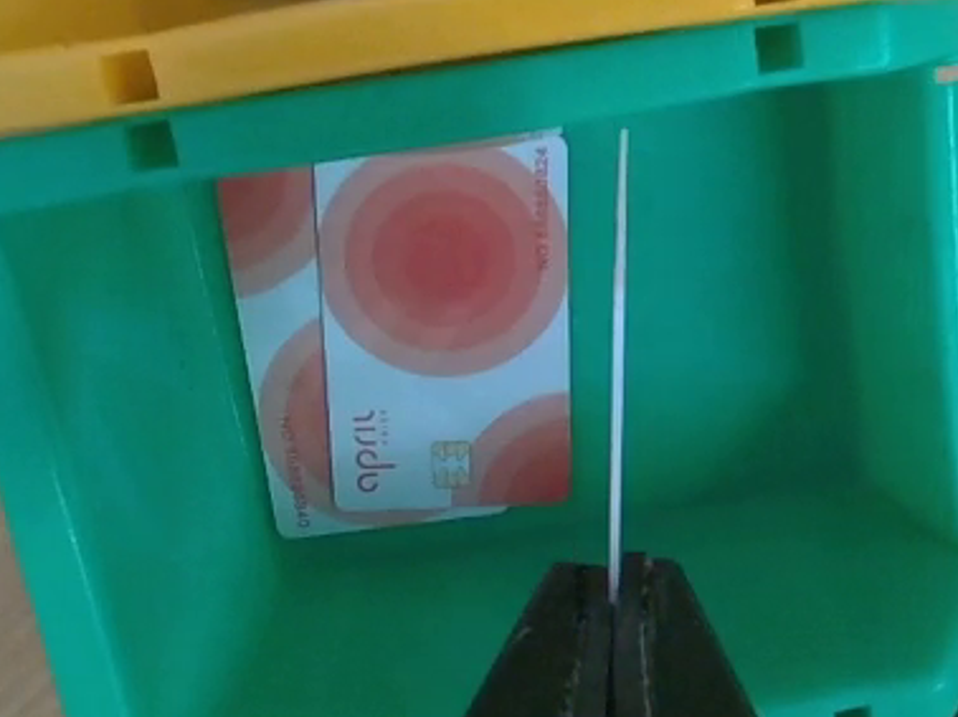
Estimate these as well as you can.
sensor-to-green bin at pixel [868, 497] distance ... 22.1 cm
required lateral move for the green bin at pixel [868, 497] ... Right
